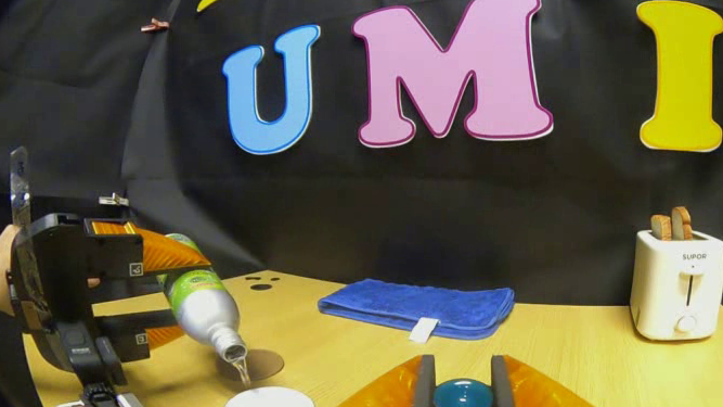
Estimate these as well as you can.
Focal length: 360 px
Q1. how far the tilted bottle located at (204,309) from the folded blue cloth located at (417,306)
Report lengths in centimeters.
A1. Best guess: 45.1 cm.

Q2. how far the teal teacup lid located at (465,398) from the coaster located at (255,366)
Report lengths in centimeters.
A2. Best guess: 44.3 cm.

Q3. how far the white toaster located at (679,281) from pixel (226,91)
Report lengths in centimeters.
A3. Best guess: 117.9 cm.

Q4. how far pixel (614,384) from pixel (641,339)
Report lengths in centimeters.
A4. Best guess: 14.3 cm.

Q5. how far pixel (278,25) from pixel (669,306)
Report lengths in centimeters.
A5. Best guess: 109.8 cm.

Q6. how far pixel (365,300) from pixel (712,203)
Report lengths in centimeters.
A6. Best guess: 70.4 cm.

